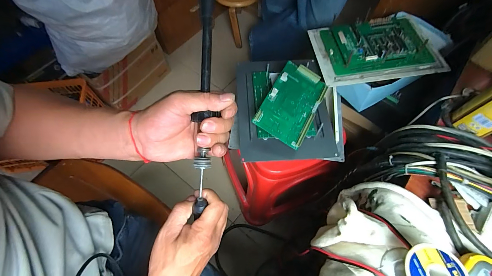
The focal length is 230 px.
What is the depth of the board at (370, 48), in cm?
61.5
